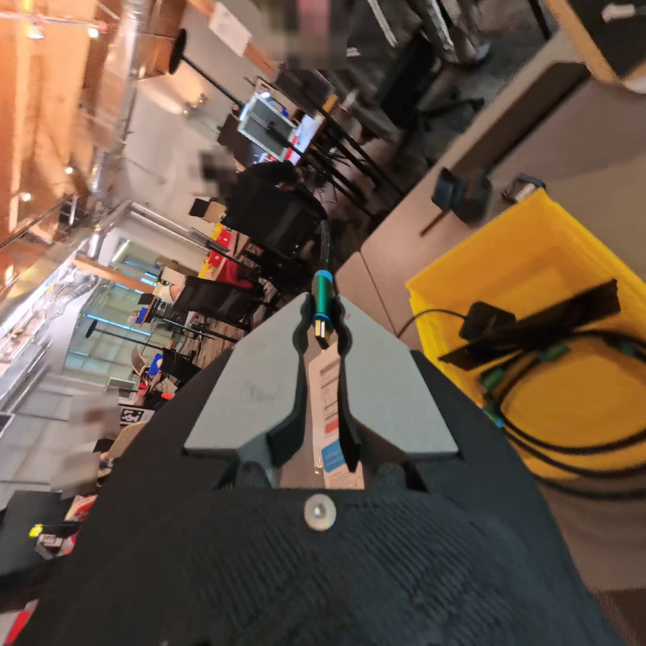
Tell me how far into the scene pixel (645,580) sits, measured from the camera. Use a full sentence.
Pixel (645,580) has a depth from the camera of 23.8 centimeters.
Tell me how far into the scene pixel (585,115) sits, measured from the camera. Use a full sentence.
Pixel (585,115) has a depth from the camera of 43.6 centimeters.
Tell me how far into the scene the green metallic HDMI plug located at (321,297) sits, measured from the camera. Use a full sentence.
The green metallic HDMI plug located at (321,297) has a depth from the camera of 13.2 centimeters.
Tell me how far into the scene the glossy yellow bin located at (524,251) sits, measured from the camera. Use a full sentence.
The glossy yellow bin located at (524,251) has a depth from the camera of 40.6 centimeters.
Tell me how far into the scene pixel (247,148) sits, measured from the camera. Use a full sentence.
Pixel (247,148) has a depth from the camera of 259.2 centimeters.
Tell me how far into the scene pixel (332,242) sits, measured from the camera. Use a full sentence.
Pixel (332,242) has a depth from the camera of 274.1 centimeters.
